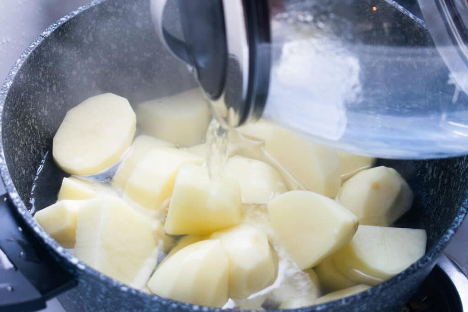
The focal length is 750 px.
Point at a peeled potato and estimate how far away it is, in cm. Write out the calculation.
Pixel: (300, 158)
Edge pixels: (251, 123), (339, 186)
Size in pixels = √((339 − 251)² + (186 − 123)²) = 108 px
Real size ≈ 6.2 cm
Depth = focal length × real size / size in pixels = 750 × 6.2 / 108 = 43.1 cm
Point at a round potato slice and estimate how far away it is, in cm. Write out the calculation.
Pixel: (94, 134)
Edge pixels: (60, 167), (128, 102)
Size in pixels = √((128 − 60)² + (167 − 102)²) = 94 px
Real size ≈ 5.6 cm
Depth = focal length × real size / size in pixels = 750 × 5.6 / 94 = 44.7 cm
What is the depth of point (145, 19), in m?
0.47
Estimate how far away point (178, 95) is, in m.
0.50
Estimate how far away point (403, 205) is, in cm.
43.1
